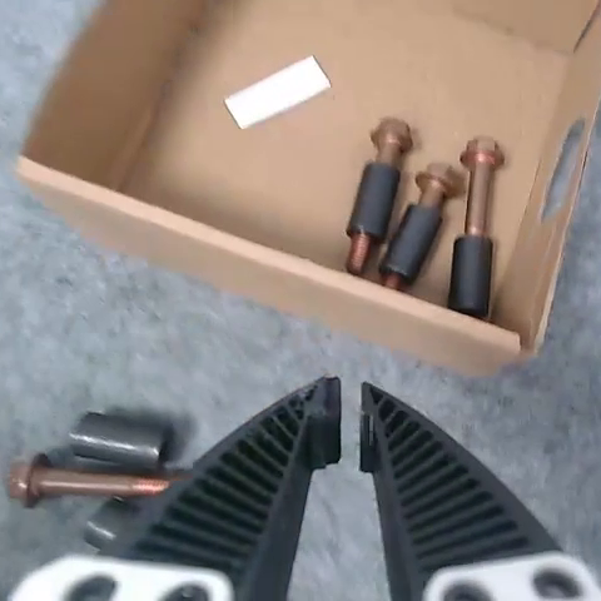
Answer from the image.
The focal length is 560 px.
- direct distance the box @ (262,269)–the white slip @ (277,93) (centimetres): 12.2
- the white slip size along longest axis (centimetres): 5.1
